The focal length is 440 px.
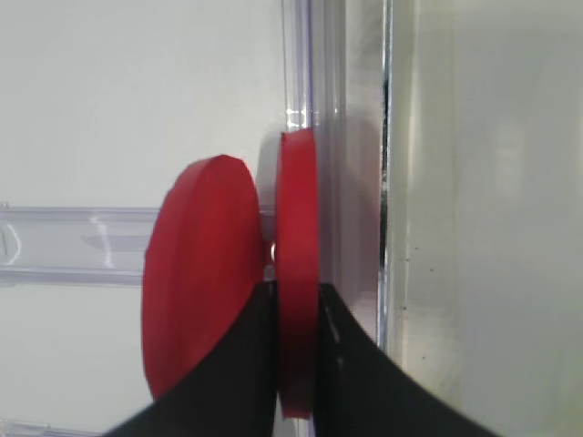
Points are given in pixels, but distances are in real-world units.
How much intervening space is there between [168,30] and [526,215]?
0.490 feet

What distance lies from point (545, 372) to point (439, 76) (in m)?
0.120

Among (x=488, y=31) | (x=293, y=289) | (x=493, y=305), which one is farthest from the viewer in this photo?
(x=493, y=305)

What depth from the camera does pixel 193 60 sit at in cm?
17.2

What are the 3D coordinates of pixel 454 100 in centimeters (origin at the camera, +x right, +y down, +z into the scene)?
(5.7, -3.4, 15.8)

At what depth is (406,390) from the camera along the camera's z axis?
7.0 centimetres

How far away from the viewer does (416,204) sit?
0.168m

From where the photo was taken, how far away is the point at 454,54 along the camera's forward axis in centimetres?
15.5

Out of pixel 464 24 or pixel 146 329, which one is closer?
pixel 146 329

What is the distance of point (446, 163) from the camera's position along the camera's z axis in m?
0.163

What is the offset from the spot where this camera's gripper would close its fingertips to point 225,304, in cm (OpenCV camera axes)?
(-2.0, 0.2, 0.7)

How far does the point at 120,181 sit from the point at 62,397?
114mm

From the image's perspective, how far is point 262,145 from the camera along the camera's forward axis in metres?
0.174

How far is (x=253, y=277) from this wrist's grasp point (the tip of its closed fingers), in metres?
0.042

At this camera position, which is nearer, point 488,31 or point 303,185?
point 303,185

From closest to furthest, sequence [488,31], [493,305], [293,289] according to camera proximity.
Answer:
[293,289]
[488,31]
[493,305]

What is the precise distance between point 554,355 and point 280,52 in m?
0.154

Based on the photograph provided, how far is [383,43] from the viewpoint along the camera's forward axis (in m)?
0.158

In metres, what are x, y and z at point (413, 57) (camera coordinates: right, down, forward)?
(0.042, -0.049, 0.157)

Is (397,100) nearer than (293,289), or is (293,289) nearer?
(293,289)

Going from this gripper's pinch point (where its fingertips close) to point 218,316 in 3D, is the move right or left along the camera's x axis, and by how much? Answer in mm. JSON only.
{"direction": "left", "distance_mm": 21}

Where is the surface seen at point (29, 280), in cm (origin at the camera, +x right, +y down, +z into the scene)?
(-12.0, 3.8, 20.6)

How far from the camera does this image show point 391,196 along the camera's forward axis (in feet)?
0.552

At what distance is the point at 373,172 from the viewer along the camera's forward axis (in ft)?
0.551

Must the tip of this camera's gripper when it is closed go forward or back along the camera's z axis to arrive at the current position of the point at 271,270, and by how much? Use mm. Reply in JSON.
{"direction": "forward", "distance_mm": 58}

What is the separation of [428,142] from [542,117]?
1.48 inches

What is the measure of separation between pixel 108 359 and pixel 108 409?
0.087 ft
